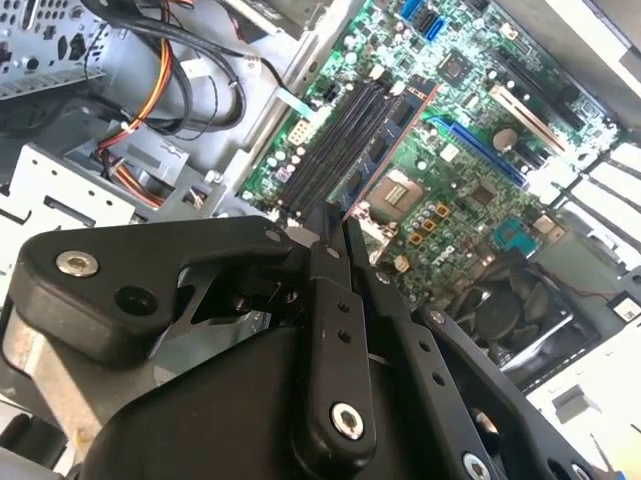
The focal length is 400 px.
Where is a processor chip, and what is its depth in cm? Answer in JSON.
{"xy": [455, 67], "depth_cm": 31.5}
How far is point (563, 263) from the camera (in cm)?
32.7
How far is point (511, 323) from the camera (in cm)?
29.9
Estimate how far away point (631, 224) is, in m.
0.296
